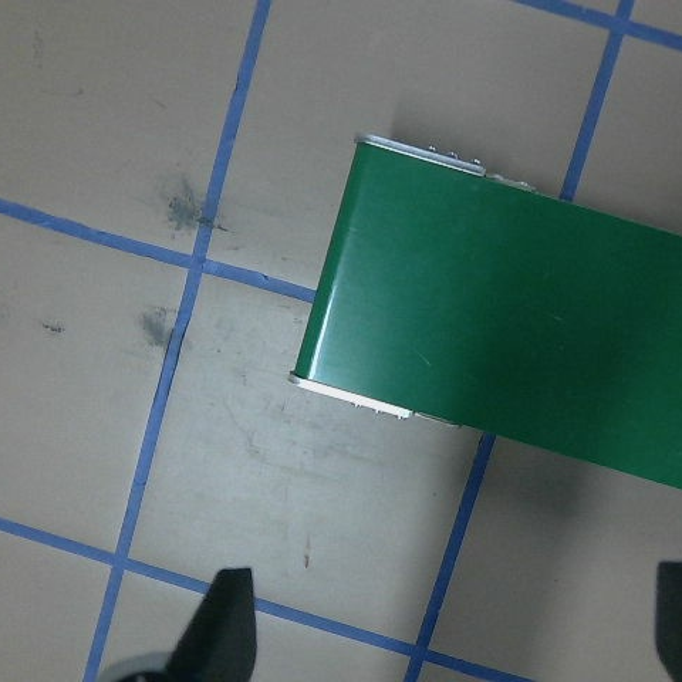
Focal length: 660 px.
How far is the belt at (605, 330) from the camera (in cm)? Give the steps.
True size ≈ 14.7 cm
Endpoints: (570, 454), (637, 224)
Size in the image = √((637 - 570)² + (454 - 224)²) = 240 px
Distance = focal length × true size / size in the image = 660 × 14.7 / 240 = 40.4 cm
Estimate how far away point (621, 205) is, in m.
0.463
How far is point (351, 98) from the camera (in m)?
0.464
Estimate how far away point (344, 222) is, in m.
0.404
